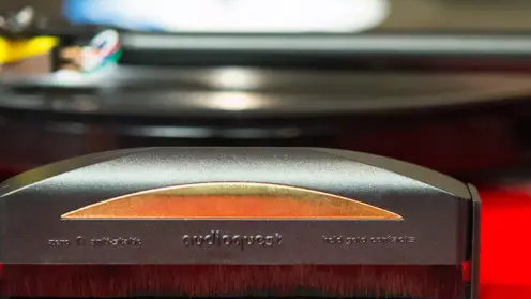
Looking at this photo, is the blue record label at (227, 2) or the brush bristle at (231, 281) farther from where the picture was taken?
The blue record label
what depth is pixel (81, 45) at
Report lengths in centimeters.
About 33.4 centimeters
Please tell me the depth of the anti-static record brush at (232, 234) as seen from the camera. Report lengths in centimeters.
About 27.8 centimeters
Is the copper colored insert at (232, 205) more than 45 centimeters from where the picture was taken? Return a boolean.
False
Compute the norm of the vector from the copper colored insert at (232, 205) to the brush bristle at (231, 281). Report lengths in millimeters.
About 19 millimeters
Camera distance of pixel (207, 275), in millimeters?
About 286 millimeters
